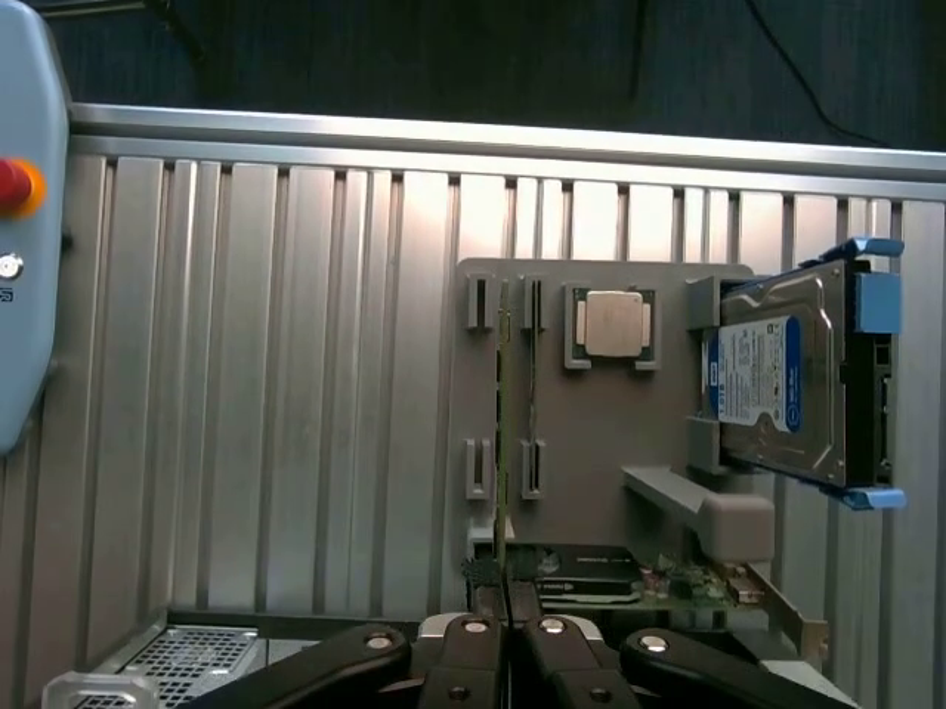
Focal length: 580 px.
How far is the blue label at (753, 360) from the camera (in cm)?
32.4
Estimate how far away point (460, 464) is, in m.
0.40
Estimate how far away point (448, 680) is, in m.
0.09
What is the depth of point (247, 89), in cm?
124.4
